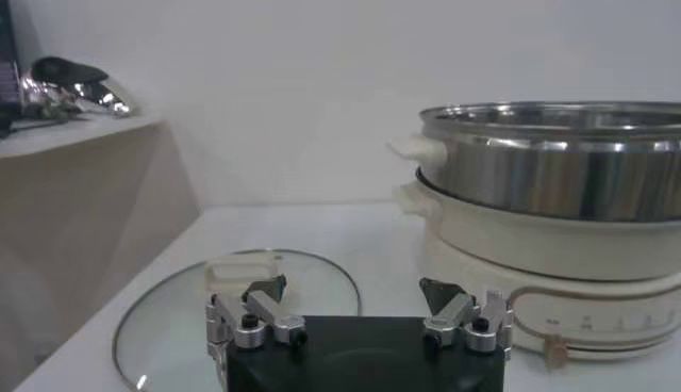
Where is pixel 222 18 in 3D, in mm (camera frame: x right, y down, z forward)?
(-226, -339, 660)

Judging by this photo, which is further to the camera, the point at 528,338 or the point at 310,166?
the point at 310,166

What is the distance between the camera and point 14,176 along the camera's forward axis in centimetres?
76.9

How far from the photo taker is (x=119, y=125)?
596mm

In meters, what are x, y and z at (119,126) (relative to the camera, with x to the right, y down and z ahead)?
(-0.378, -0.121, 0.590)

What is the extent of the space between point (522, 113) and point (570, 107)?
60 mm

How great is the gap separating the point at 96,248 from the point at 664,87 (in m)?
1.27

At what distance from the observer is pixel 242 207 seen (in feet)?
2.56

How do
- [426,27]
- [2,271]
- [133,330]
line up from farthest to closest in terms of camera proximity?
[2,271] → [426,27] → [133,330]

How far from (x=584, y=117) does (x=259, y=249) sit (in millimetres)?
518

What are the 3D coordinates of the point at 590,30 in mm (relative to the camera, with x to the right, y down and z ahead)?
(468, -315, 654)

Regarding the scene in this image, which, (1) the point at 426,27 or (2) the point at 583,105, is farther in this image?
(1) the point at 426,27

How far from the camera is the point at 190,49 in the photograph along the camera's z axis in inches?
26.70

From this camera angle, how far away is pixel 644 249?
26.7cm

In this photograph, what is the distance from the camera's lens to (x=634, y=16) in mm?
643

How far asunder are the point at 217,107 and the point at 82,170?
34.5 cm

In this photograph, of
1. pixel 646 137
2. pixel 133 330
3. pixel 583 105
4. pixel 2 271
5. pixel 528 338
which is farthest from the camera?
pixel 2 271

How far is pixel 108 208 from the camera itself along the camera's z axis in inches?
31.15

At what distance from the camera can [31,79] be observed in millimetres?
616

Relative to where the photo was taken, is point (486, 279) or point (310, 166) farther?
point (310, 166)

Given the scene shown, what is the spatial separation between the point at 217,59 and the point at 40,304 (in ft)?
2.56

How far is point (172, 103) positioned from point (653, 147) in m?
0.75

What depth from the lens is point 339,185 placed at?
2.502ft
